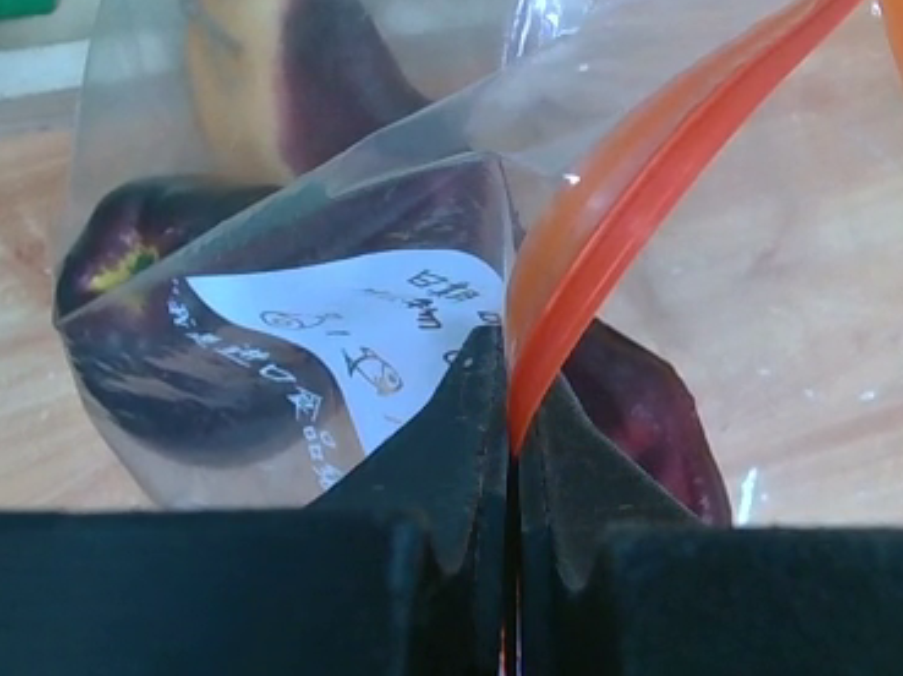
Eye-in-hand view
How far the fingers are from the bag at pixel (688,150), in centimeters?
Straight-line range from the fingertips to the bag at pixel (688,150): 5.0 centimeters.
